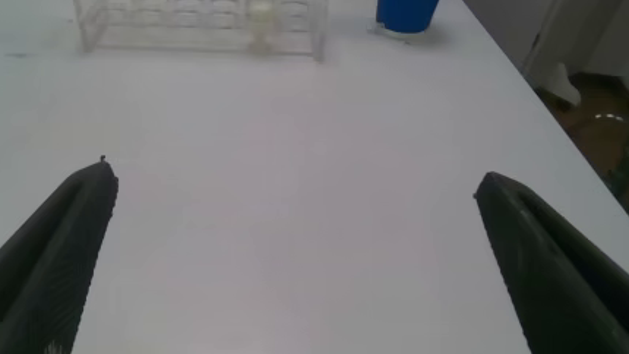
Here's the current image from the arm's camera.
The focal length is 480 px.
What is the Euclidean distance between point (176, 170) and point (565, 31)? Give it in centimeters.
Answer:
170.5
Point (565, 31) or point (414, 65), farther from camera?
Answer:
point (565, 31)
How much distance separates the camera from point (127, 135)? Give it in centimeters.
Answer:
36.2
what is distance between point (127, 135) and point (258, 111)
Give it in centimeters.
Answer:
11.0
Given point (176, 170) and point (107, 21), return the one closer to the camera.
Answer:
point (176, 170)
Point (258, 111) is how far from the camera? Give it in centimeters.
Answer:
40.5
